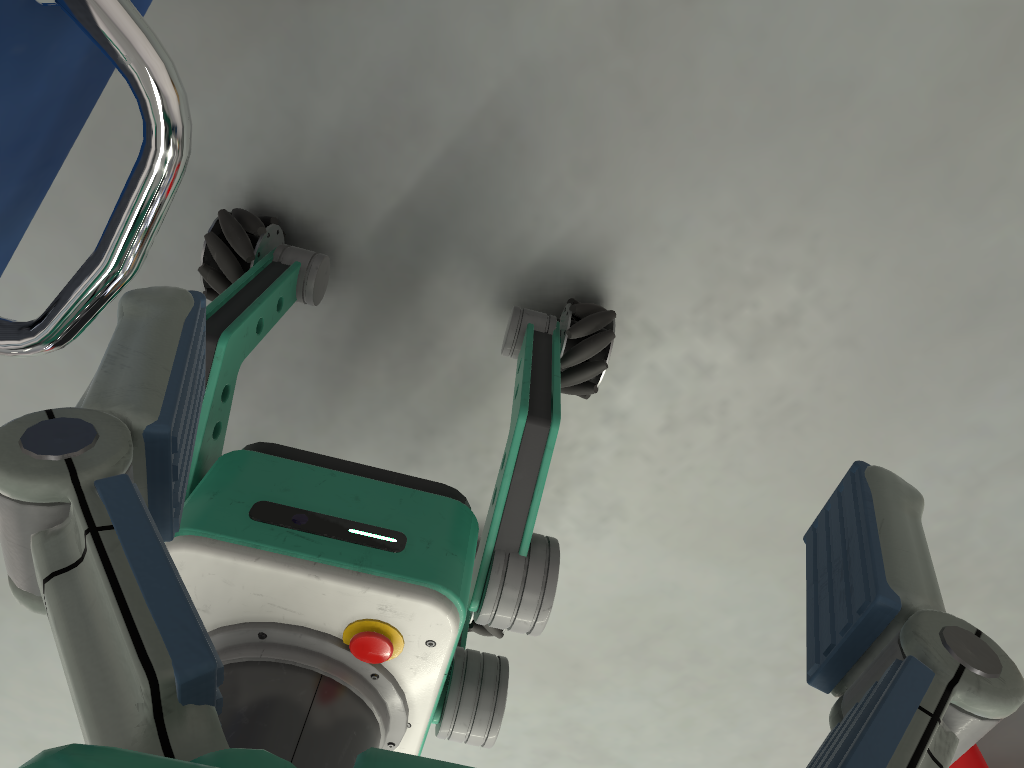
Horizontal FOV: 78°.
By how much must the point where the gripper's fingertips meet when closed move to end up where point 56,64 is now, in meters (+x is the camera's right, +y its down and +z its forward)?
(-0.122, -0.091, 0.037)

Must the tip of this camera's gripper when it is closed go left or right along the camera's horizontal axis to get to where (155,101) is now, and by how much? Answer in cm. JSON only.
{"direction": "left", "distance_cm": 8.6}

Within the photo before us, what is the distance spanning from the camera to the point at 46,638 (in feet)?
3.779

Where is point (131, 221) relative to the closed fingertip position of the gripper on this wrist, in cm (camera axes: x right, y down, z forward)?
(-10.1, -5.0, 3.4)

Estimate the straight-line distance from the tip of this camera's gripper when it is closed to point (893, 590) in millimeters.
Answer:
67

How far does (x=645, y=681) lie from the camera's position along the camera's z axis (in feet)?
3.666

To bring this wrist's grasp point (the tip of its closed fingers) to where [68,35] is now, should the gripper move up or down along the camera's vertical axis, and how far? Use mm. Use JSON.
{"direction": "up", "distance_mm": 96}

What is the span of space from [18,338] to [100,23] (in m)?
0.094

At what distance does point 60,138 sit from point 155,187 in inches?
2.62

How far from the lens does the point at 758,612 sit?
1014 millimetres

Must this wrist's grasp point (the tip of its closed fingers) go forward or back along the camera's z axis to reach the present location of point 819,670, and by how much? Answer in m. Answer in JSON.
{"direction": "back", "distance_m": 0.026}

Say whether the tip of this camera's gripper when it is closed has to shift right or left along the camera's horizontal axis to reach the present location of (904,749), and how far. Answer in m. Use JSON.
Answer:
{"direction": "right", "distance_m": 0.041}

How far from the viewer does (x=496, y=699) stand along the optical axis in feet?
2.095

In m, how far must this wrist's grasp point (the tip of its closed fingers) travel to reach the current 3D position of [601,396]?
0.709

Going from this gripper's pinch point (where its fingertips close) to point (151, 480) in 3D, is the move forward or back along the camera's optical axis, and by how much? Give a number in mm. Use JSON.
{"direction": "back", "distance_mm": 39}

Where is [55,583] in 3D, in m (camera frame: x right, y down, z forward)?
(-0.049, 0.022, 0.068)

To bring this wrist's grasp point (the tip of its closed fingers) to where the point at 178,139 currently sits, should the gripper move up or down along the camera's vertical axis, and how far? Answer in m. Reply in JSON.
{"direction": "up", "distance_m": 0.067}

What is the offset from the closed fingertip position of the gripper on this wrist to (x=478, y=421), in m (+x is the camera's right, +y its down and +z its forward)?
(-0.049, 0.043, 0.731)

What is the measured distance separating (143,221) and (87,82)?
5.8cm

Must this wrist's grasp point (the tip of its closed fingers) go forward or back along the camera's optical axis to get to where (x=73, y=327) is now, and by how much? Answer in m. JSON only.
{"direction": "forward", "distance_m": 0.052}
